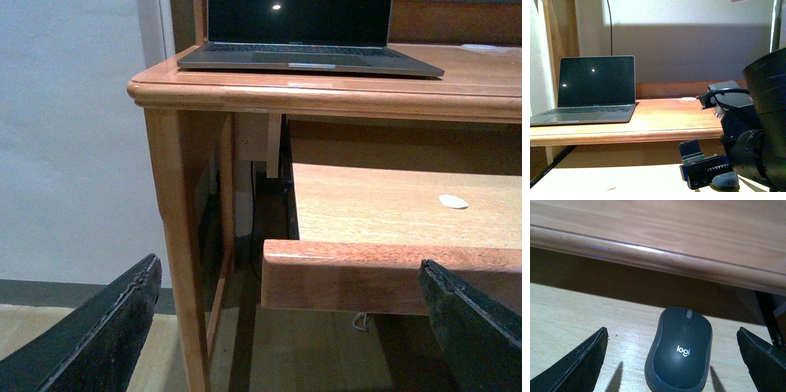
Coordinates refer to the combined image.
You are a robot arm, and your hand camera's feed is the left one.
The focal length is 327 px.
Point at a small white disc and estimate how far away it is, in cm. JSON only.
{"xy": [454, 202], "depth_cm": 29.3}
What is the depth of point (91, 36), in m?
0.570
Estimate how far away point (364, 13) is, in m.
0.500
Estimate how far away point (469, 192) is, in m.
0.311
